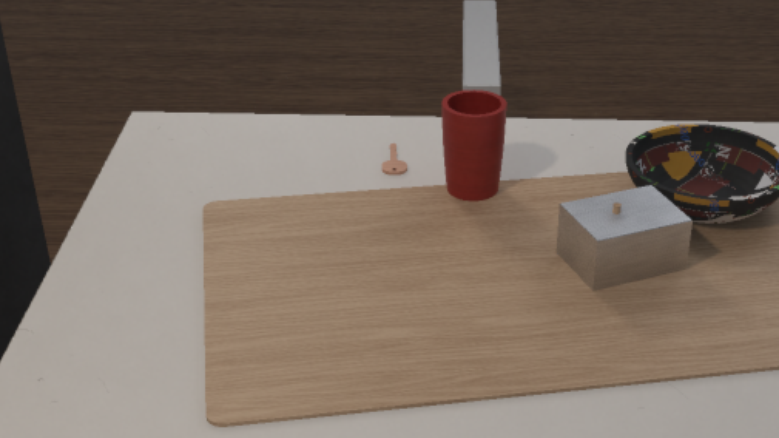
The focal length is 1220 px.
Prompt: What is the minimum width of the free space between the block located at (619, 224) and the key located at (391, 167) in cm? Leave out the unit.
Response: 17.0

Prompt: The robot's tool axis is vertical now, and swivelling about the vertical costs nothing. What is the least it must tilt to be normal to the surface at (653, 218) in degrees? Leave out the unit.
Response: 0

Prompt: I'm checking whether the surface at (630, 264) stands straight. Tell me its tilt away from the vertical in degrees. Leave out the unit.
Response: 0

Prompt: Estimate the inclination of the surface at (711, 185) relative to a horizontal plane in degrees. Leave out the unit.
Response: 0

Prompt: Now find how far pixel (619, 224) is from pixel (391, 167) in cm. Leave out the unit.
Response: 23.3

